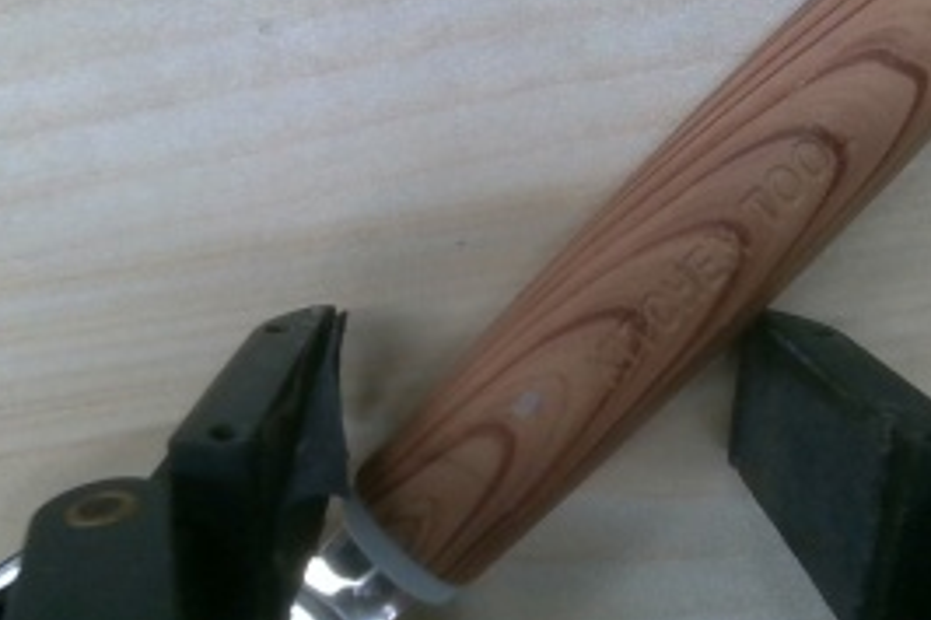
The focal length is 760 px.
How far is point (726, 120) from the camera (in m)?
0.101
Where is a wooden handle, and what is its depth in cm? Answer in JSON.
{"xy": [792, 145], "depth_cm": 9.8}
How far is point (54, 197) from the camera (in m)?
0.115
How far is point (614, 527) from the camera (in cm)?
12.1
